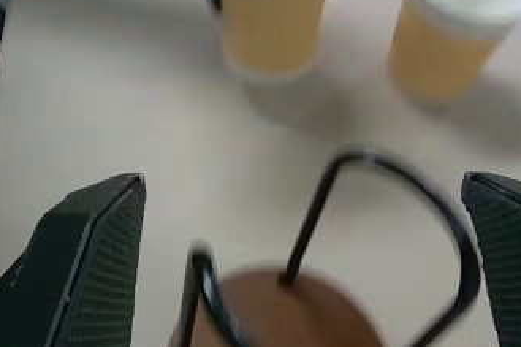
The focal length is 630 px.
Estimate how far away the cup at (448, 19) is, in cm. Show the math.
True span ≈ 6.1 cm
Edge pixels: (400, 7), (508, 34)
Span in pixels = √((508 − 400)² + (34 − 7)²) = 111 px
Distance from the camera = focal length × true span ÷ span in pixels = 630 × 6.1 ÷ 111 = 34.6 cm
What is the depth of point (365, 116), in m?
0.381
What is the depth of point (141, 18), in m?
0.412
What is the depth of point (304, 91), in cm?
38.7
